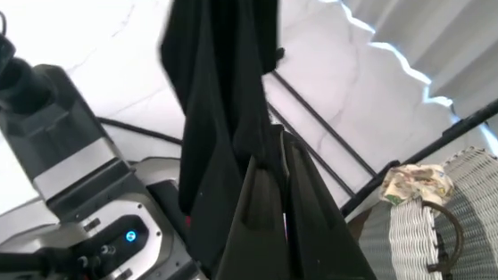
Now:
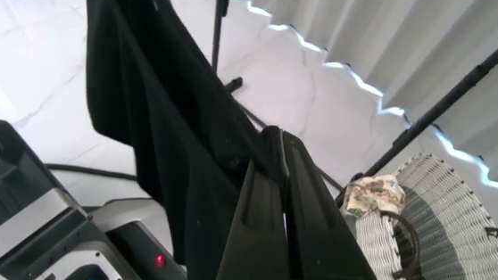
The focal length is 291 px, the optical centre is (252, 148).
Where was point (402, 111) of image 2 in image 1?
[449, 102]
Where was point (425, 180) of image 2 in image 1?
[471, 176]
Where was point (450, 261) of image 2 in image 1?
[485, 262]
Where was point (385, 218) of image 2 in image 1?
[427, 208]
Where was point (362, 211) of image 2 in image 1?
[401, 199]
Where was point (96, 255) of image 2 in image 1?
[138, 207]
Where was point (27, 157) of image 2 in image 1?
[78, 104]
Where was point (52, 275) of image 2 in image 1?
[97, 220]
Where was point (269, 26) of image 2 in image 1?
out of view
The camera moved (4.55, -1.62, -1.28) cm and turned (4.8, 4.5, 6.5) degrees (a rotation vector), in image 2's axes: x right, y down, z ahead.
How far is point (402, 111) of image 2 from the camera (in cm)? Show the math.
In image 1: (449, 102)
Lens distortion: small
Without the rotation = (449, 102) rotated by (-4.8, -4.5, -6.5) degrees = (411, 109)
Shift in x = 411 - 402 = 9 px, too small to triangulate
Depth by eye ≈ 147.0 cm
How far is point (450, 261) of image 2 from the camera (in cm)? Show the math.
In image 1: (485, 262)
Lens distortion: too large to triangulate
Depth by eye ≈ 82.8 cm
